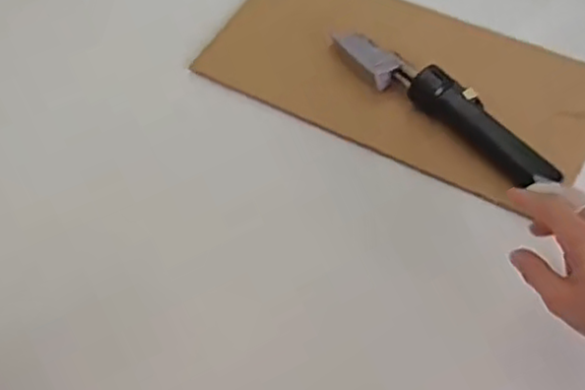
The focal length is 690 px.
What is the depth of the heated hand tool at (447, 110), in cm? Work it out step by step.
Edge pixels: (345, 34), (557, 184)
Real size across the view ≈ 24.2 cm
Size in the image = sqrt((557 - 345)^2 + (184 - 34)^2) = 260 px
Depth = focal length * real size / size in the image = 690 * 24.2 / 260 = 64.2 cm
